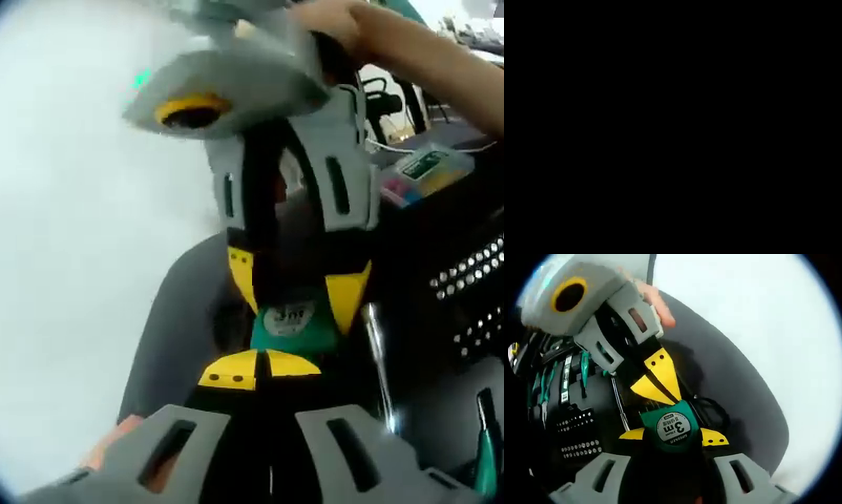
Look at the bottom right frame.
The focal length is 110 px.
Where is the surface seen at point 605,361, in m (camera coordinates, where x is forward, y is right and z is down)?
(0.090, -0.066, -0.016)

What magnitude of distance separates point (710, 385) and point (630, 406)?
129 millimetres

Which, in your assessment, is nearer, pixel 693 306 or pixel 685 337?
pixel 685 337

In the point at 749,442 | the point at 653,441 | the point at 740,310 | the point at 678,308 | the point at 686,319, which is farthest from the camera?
the point at 678,308

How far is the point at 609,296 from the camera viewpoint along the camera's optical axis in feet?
0.21

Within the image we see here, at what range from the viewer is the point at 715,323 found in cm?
35.2

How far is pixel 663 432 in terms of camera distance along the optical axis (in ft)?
0.34

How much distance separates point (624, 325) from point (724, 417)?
178 millimetres

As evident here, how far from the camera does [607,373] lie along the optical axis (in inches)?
5.53

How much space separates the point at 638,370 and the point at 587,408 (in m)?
0.10

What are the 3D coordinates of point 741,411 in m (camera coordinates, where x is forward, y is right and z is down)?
(0.163, 0.116, 0.058)

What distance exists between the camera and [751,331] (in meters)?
0.24

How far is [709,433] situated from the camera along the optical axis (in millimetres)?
87

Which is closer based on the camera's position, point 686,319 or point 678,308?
point 686,319

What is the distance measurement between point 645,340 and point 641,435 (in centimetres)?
8.3

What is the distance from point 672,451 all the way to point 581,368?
0.19 metres

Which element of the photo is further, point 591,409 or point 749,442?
point 749,442

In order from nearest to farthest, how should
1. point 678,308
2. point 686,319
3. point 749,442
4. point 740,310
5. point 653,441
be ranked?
point 653,441, point 749,442, point 740,310, point 686,319, point 678,308

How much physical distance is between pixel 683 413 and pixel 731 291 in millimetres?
374

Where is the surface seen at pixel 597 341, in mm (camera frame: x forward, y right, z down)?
(82, -74, -36)

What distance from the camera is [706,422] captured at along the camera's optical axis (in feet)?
0.46

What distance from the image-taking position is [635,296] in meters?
0.07

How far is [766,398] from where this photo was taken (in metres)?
0.20
